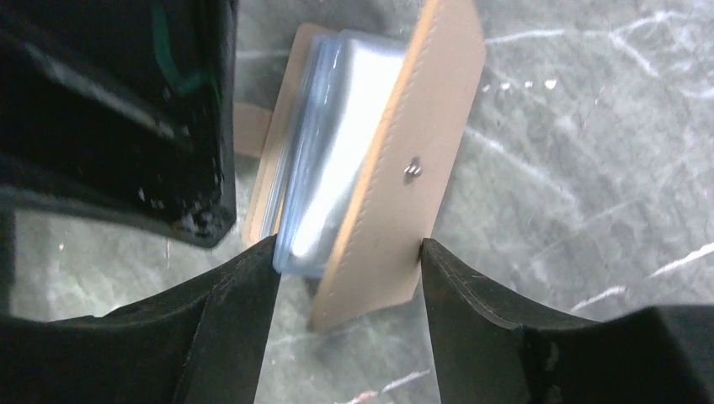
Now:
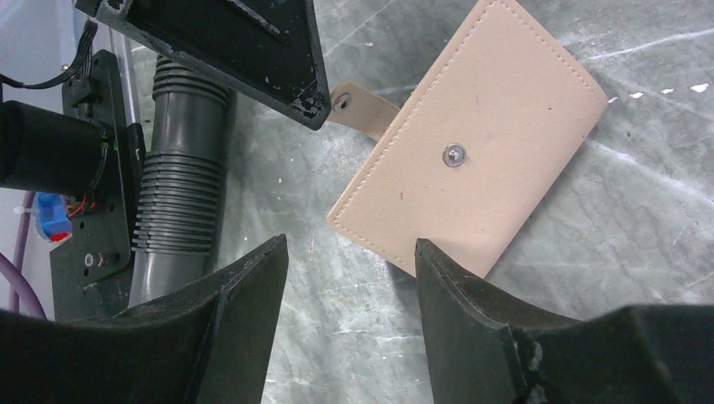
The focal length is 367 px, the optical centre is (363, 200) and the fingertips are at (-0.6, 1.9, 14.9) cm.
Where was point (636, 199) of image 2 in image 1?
[503, 185]
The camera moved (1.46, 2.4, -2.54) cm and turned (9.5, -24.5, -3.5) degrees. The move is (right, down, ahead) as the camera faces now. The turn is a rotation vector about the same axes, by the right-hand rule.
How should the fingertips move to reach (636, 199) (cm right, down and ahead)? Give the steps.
Match in image 1: (503, 185)
Lens distortion: small
Without the rotation = (503, 185) rotated by (-9.5, 24.5, 3.5) degrees = (737, 270)
Parallax in x = 737 - 636 = 101 px
Pixels from centre = 737 - 363 = 374 px
Depth = (focal length * move right - pixels from centre * move ahead) / parallax = (367 * 1.46 - 374 * (-2.54)) / 101 = (535.82 - (-949.96)) / 101 = 1485.78 / 101 = 14.7 cm
Right of the camera: about 11.1 cm
Down from the camera: about 0.0 cm
Offset = (right, down, depth) - fingertips = (11.1, 0.0, 14.7) - (-0.6, 1.9, 14.9) = (11.7, -1.9, -0.2) cm
Would closing now pinch that exact spot? no
